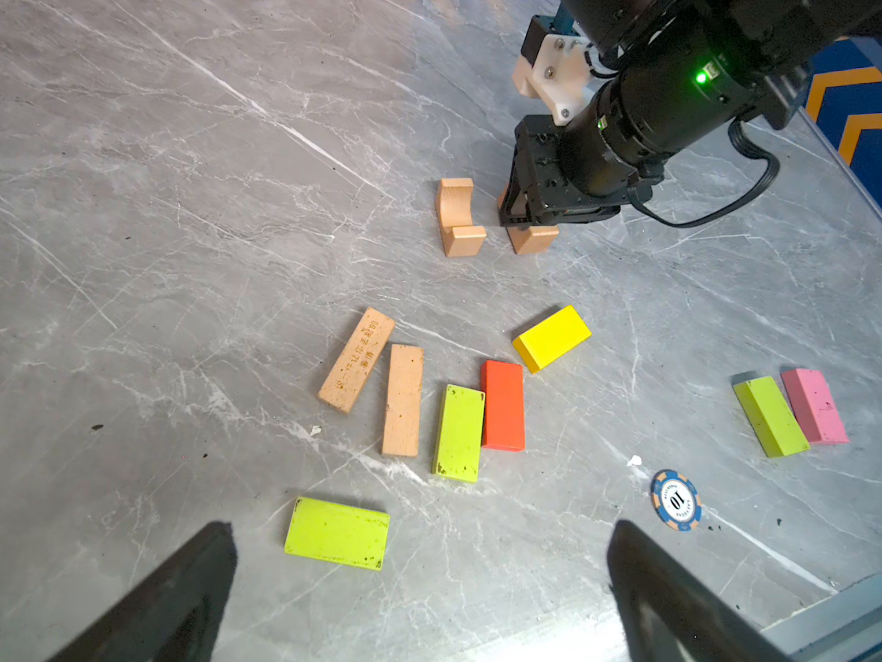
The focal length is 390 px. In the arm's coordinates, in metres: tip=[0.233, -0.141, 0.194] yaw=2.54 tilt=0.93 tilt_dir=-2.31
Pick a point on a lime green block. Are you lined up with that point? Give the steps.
Lime green block: pixel (337, 534)
Going straight down, the gripper lands at: (368, 531)
Error right in the picture ≈ -0.020 m
Error up in the picture ≈ -0.001 m
Picture right, in the arm's axes = (cos(yaw), sin(yaw)) = (cos(2.54), sin(2.54)) = (-0.824, 0.566)
Picture up, in the arm's axes = (-sin(yaw), cos(yaw)) = (-0.566, -0.824)
Move = error right · picture right + error up · picture up = -0.020 · (-0.824, 0.566) + (-0.001) · (-0.566, -0.824) = (0.017, -0.010) m
Goal = tip + move = (0.233, -0.141) + (0.017, -0.010) = (0.250, -0.151) m
Distance to move = √(0.017² + (-0.010)²) = 0.01972 m
Lined up (within 0.02 m)? 0.01972 < 0.02, so yes
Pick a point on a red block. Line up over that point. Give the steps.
Red block: pixel (502, 377)
Going straight down, the gripper lands at: (368, 531)
Error right in the picture ≈ 0.097 m
Error up in the picture ≈ 0.098 m
Picture right, in the arm's axes = (cos(yaw), sin(yaw)) = (cos(2.54), sin(2.54)) = (-0.824, 0.566)
Picture up, in the arm's axes = (-sin(yaw), cos(yaw)) = (-0.566, -0.824)
Move = error right · picture right + error up · picture up = 0.097 · (-0.824, 0.566) + 0.098 · (-0.566, -0.824) = (-0.135, -0.026) m
Goal = tip + move = (0.233, -0.141) + (-0.135, -0.026) = (0.098, -0.167) m
Distance to move = √((-0.135)² + (-0.026)²) = 0.137 m
Already lined up (within 0.02 m)? 0.137 ≥ 0.02, so no
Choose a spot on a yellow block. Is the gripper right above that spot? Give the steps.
Yellow block: pixel (560, 331)
Going straight down, the gripper lands at: (368, 531)
Error right in the picture ≈ 0.151 m
Error up in the picture ≈ 0.137 m
Picture right, in the arm's axes = (cos(yaw), sin(yaw)) = (cos(2.54), sin(2.54)) = (-0.824, 0.566)
Picture up, in the arm's axes = (-sin(yaw), cos(yaw)) = (-0.566, -0.824)
Move = error right · picture right + error up · picture up = 0.151 · (-0.824, 0.566) + 0.137 · (-0.566, -0.824) = (-0.202, -0.027) m
Goal = tip + move = (0.233, -0.141) + (-0.202, -0.027) = (0.031, -0.168) m
Distance to move = √((-0.202)² + (-0.027)²) = 0.204 m
Lined up (within 0.02 m)? 0.204 ≥ 0.02, so no
